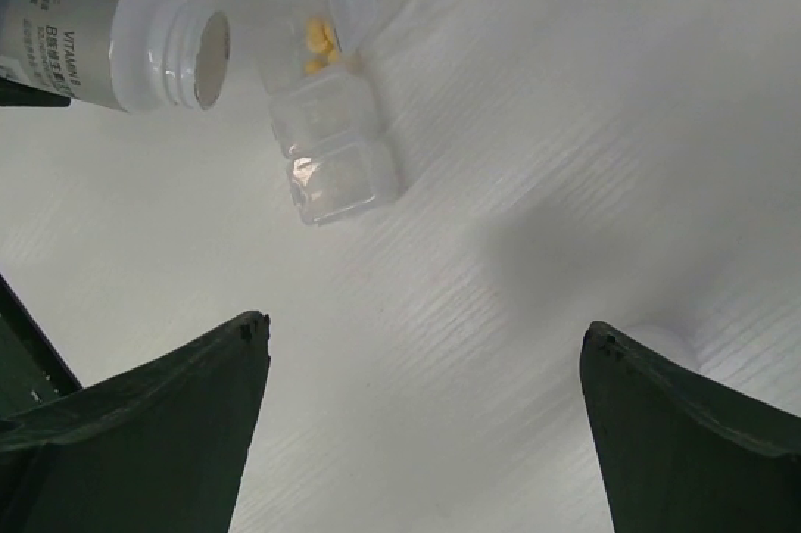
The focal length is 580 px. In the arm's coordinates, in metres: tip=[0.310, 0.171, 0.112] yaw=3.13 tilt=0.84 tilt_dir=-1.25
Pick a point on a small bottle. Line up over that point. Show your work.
Small bottle: at (78, 22)
Where the gripper would land: (505, 285)
Error right in the image ≈ -0.115 m
Error up in the image ≈ 0.089 m
Image right, in the arm's axes = (cos(yaw), sin(yaw)) = (cos(3.13), sin(3.13)) = (-1.000, 0.012)
Image up, in the arm's axes = (-sin(yaw), cos(yaw)) = (-0.012, -1.000)
Move = error right × image right + error up × image up = -0.115 × (-1.000, 0.012) + 0.089 × (-0.012, -1.000) = (0.114, -0.090) m
New position = tip + move = (0.310, 0.171) + (0.114, -0.090) = (0.424, 0.081) m
Distance to move = √(0.114² + (-0.090)²) = 0.145 m
Lined up before the move (within 0.02 m)? 0.145 ≥ 0.02, so no
